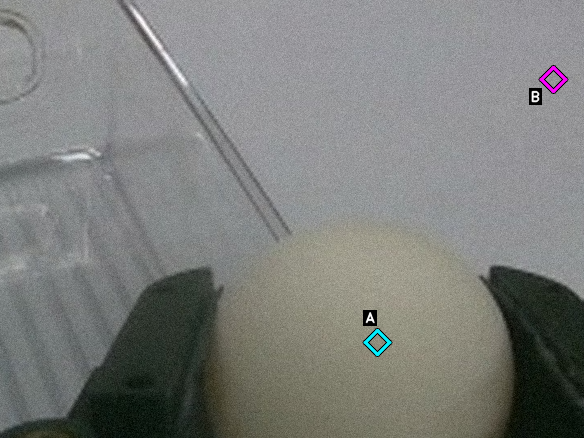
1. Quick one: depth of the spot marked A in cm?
6.7 cm.
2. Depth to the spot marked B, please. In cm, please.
36.7 cm.
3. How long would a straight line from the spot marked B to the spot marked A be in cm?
33.4 cm.
